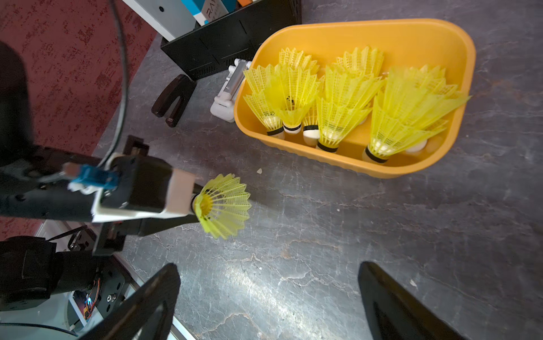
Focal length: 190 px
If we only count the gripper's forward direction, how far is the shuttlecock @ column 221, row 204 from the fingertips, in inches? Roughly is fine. About 4 in, forward only.
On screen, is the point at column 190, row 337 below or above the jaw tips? The point at column 190, row 337 appears below the jaw tips in the photo.
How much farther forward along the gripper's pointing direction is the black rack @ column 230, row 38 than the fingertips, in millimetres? The black rack @ column 230, row 38 is 335 mm ahead.
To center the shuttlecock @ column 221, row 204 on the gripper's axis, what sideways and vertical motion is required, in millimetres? The alignment correction needed for the shuttlecock @ column 221, row 204 in gripper coordinates is 52 mm to the left and 39 mm down.
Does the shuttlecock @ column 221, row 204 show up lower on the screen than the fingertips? No.
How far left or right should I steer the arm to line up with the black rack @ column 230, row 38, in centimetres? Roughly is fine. Roughly 7 cm to the left for the black rack @ column 230, row 38.
